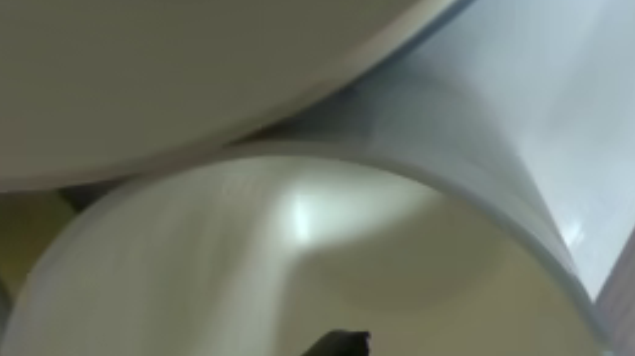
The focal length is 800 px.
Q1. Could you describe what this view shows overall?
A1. This is a blurry close-up of pale, smooth, rounded items that look like bowls or similar containers. One curves across the upper left and another opens up below it, with a bright highlight on its inner surface. A shiny whitish surface fills the upper right, and a small dark shape pokes in at the bottom edge.

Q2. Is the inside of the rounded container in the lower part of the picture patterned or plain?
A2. Plain, with a glossy shine

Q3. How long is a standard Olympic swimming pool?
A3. A standard Olympic swimming pool is 50 metres long.

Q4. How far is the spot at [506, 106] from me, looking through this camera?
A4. 17.9cm

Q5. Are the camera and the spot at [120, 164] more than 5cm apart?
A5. Yep

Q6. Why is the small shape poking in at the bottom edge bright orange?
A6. It isn't orange; the small shape at the bottom edge is dark, nearly black.

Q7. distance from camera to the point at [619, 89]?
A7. 17.1cm

